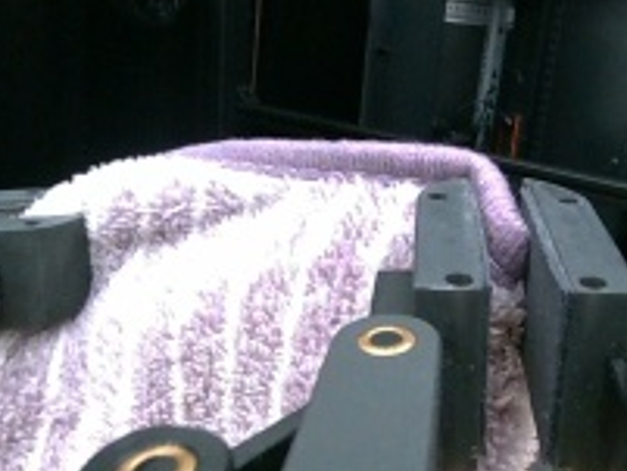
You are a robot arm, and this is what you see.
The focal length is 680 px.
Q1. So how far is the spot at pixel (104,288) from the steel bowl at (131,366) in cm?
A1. no steel bowl in this image

